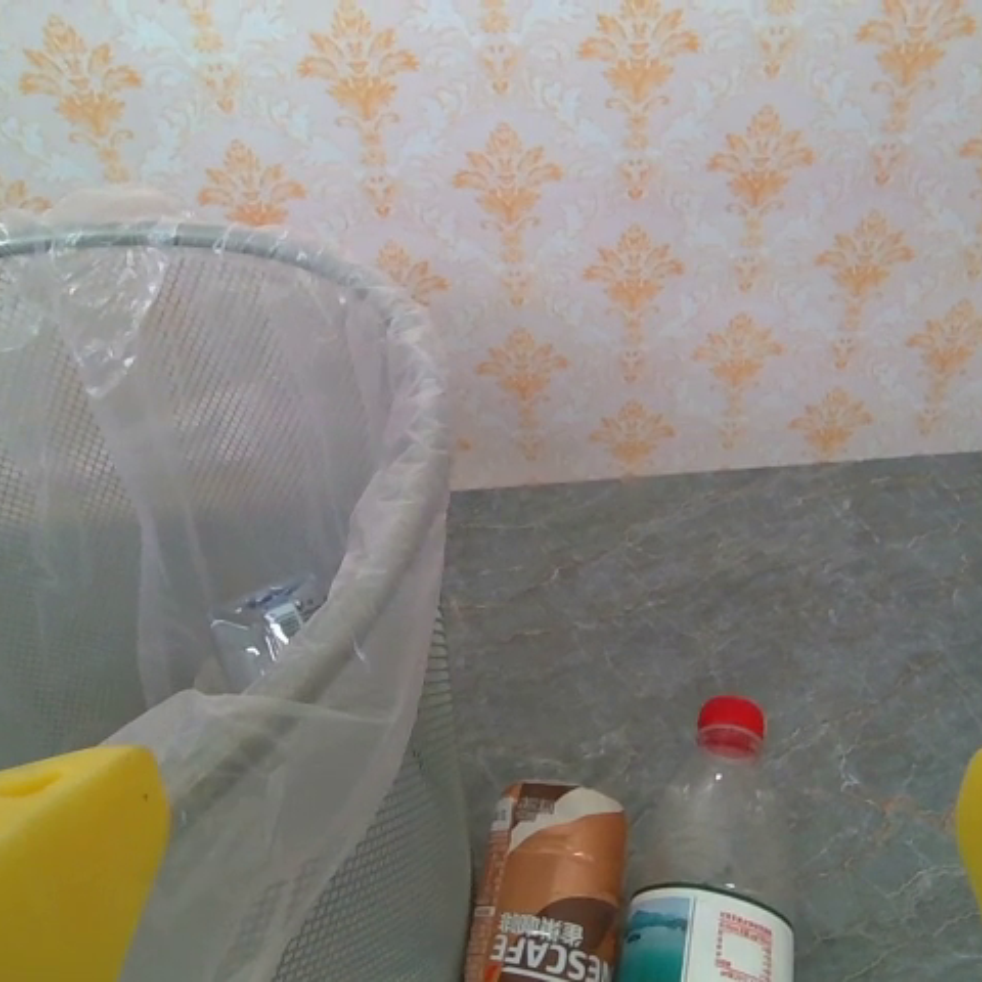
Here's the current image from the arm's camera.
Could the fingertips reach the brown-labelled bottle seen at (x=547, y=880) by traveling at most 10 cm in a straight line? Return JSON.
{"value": false}
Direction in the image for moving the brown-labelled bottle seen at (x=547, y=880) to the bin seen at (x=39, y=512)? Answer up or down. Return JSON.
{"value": "up"}
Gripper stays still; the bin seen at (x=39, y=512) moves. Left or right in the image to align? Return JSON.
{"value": "right"}
